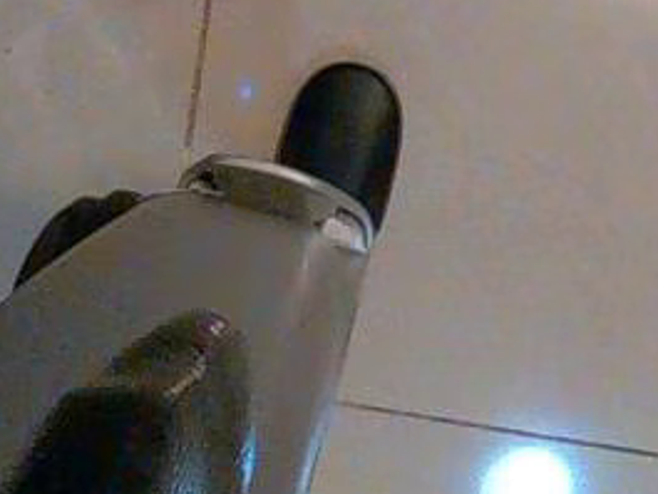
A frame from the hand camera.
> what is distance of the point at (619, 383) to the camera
641 mm
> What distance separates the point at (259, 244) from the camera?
254 mm
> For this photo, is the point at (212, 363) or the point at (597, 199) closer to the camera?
the point at (212, 363)
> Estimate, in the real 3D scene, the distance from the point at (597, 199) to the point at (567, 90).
70 mm
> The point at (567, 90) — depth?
592 mm
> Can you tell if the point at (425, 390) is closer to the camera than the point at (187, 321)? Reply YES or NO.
NO
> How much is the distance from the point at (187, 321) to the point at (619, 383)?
577 mm
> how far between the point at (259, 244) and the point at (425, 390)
422 mm
